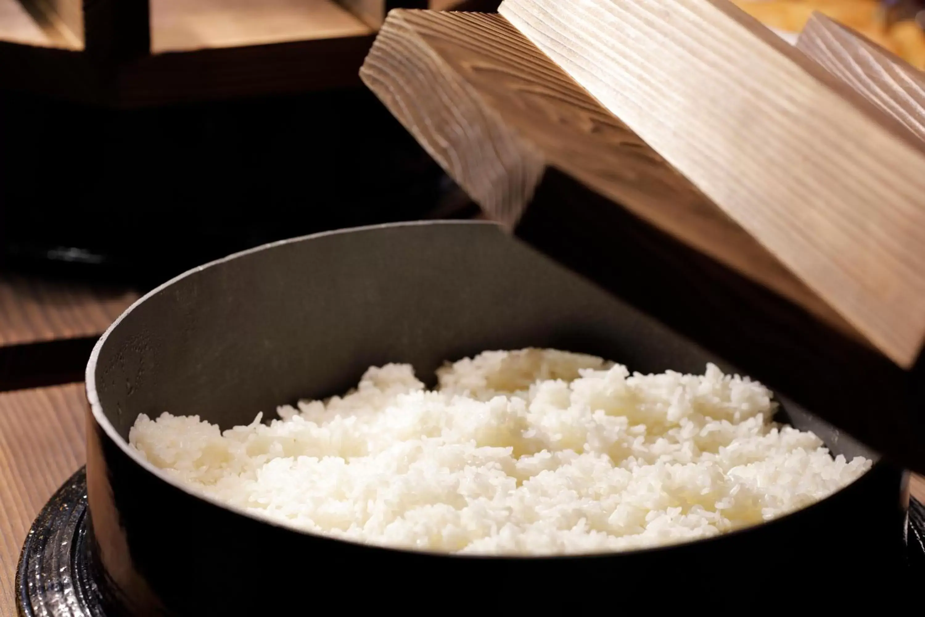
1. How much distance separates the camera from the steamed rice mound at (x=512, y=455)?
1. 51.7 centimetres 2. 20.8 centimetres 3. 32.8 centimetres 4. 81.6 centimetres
1
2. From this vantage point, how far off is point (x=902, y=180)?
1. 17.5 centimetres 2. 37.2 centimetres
2
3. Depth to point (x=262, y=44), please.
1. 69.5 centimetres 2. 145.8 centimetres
1
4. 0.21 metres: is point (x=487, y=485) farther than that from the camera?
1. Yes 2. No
1
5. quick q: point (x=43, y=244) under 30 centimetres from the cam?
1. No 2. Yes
1
